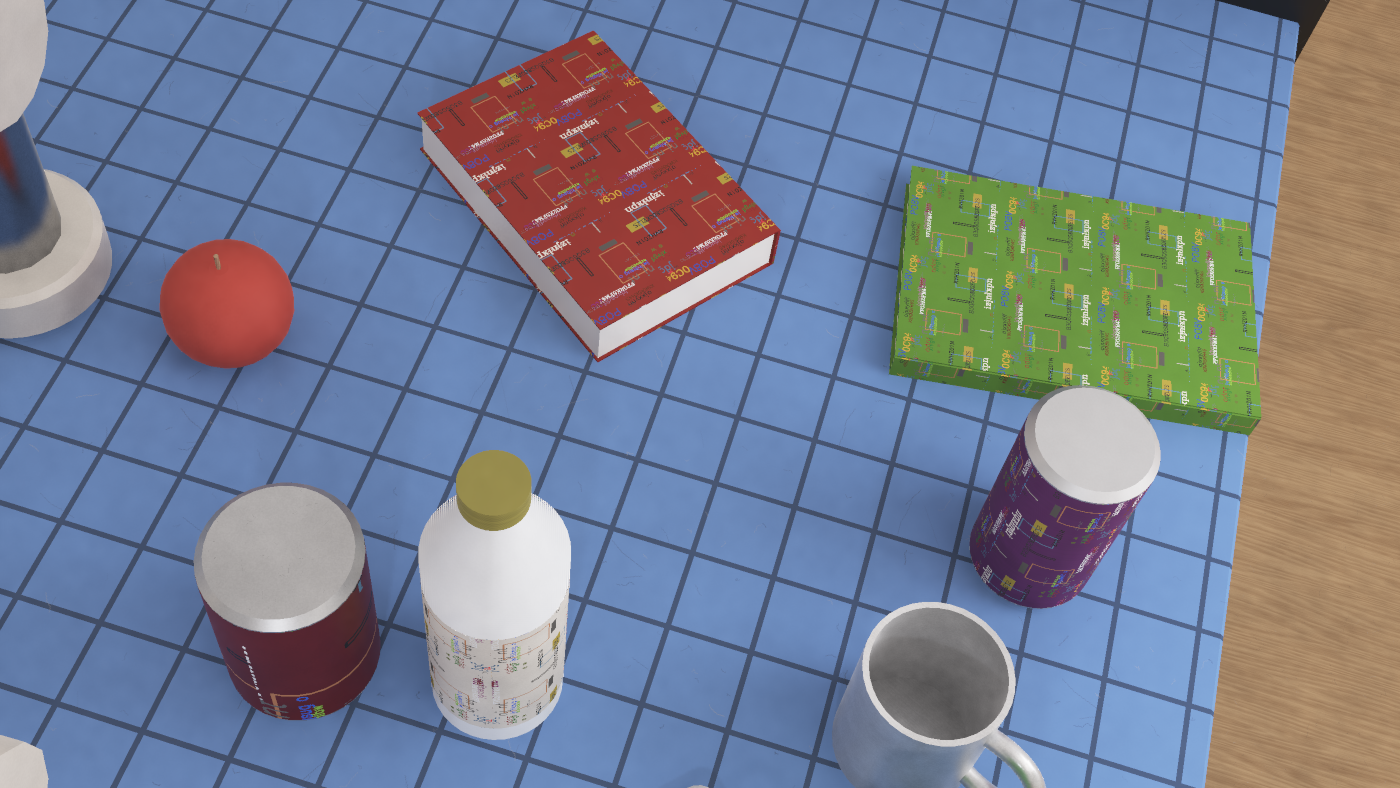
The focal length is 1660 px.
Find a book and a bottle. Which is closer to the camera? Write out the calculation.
Book: at (1076, 299), depth ≈ 96.4 cm
Bottle: at (495, 599), depth ≈ 68.5 cm
Depths: 68.5 < 96.4
Answer: bottle
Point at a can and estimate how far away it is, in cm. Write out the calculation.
Position in the image: (1063, 495)
Endpoints: (1002, 467), (1122, 527)
Span in pixels = √((1122 − 1002)² + (527 − 467)²) = 134 px
Actual span ≈ 6.4 cm
Depth = focal length × actual span / span in pixels = 1660 × 6.4 / 134 = 79.3 cm
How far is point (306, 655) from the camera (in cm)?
73.8
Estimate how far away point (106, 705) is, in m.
0.80
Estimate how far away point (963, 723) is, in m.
0.83
